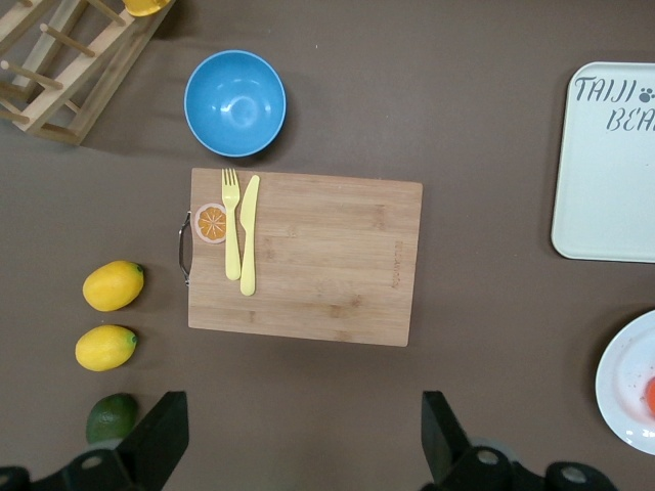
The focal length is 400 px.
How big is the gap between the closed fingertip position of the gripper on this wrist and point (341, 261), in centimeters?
40.5

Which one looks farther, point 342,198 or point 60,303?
point 60,303

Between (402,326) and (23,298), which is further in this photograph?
(23,298)

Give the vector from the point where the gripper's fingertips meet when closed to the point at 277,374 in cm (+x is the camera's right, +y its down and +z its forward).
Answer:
(-7.1, 12.9, 44.1)

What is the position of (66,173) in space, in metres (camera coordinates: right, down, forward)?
(-0.395, -0.114, 0.586)

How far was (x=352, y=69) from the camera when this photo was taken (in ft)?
1.792

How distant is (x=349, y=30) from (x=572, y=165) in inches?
14.18

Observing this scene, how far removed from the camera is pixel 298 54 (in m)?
0.548

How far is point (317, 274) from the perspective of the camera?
1.873 feet

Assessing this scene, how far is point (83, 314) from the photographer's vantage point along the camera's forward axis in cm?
61.1

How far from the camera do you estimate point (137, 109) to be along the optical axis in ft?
1.865

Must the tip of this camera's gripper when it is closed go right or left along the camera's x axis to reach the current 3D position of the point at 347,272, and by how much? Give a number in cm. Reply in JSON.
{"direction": "right", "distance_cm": 3.4}

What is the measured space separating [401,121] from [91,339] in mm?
536

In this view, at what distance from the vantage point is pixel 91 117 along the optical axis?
0.559 m

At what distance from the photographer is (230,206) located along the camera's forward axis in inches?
22.10

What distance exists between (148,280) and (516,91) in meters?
0.595

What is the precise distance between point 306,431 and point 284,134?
1.475 ft

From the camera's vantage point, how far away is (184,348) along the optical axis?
0.609 meters

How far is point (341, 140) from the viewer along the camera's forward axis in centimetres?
55.9

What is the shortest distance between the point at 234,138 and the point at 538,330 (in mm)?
517

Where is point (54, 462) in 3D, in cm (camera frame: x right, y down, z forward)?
(-45.2, 34.9, 64.4)

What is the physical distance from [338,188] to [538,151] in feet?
0.930

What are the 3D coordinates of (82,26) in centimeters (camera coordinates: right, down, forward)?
(-35.5, -31.9, 56.1)

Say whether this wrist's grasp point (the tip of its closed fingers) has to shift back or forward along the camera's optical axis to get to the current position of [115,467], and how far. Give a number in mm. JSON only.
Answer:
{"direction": "back", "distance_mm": 63}

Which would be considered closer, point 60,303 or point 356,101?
point 356,101
